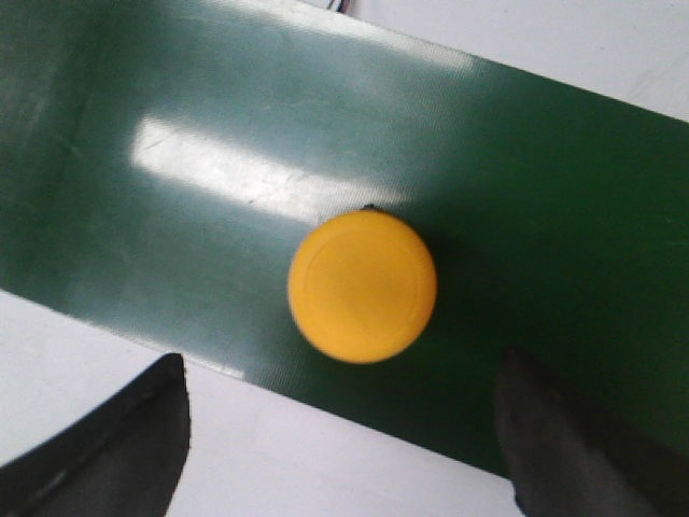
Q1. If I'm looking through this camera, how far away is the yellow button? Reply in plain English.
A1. About 142 millimeters.

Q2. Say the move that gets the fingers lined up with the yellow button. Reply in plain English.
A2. Needs 2 millimeters to the right and 14 millimeters up to point at the yellow button.

